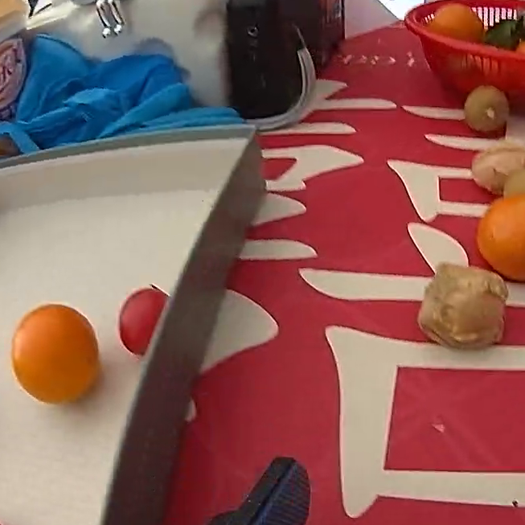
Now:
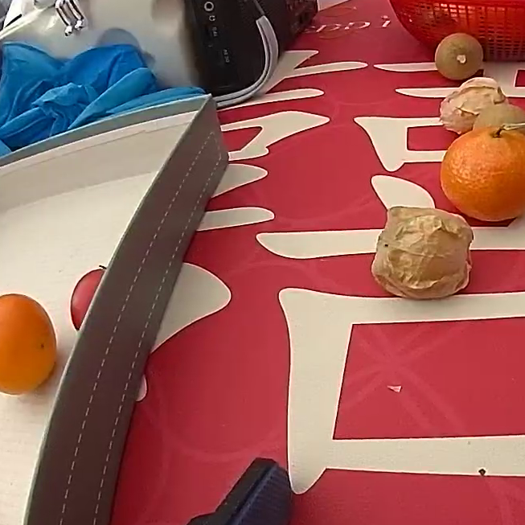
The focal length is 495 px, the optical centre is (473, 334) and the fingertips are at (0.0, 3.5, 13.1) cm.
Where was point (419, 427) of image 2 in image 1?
[459, 462]
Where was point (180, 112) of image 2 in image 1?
[225, 137]
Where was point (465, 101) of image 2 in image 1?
[498, 161]
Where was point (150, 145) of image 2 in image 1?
[192, 167]
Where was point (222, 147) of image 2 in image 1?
[262, 176]
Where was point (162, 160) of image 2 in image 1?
[217, 187]
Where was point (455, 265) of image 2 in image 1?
[493, 321]
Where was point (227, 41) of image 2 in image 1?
[265, 67]
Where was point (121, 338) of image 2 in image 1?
[177, 363]
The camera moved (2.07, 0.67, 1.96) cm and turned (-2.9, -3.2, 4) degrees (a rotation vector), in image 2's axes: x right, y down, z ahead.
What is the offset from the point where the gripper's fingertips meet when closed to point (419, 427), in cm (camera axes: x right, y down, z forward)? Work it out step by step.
Match in image 1: (459, 462)
Lens distortion: small
Without the rotation = (459, 462) rotated by (2.9, 3.2, -4) degrees = (495, 435)
Disparity in x = 495 - 419 = 76 px
Pixels from centre = 495 - 473 = 22 px
Depth = (focal length * move right - pixels from centre * move ahead) / disparity = (495 * 2.07 - 22 * 1.96) / 76 = (1024.65 - 43.12) / 76 = 981.53 / 76 = 12.9 cm
Right of the camera = (x - centre x) * depth / focal length = (419 - 473) * 12.9 / 495 = -1.4 cm
Down from the camera = (y - centre y) * depth / focal length = (427 - 334) * 12.9 / 495 = 2.4 cm
From the fingertips = (right, down, depth) - fingertips = (-1.4, 2.4, 12.9) - (0.0, 3.5, 13.1) = (-1.4, -1.1, -0.2) cm
Between the fingers? yes
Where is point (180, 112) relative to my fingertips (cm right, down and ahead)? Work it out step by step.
Match in image 1: (225, 137)
Lens distortion: too large to triangulate
Depth: about 17.5 cm
Right of the camera: about -13.0 cm
Down from the camera: about -9.8 cm
From the fingertips = (right, down, depth) - fingertips = (-13.0, -9.8, 17.5) - (0.0, 3.5, 13.1) = (-13.0, -13.3, 4.4) cm
Between the fingers? no
